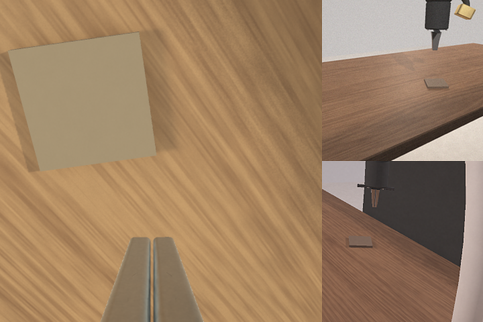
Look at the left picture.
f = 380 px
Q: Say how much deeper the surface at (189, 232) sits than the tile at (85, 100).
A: The surface at (189, 232) is 1.5 in farther back.
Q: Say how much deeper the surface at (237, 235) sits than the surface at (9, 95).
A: The surface at (237, 235) is 1.4 in farther back.
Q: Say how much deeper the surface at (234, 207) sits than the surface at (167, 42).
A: The surface at (234, 207) is 1.4 in farther back.
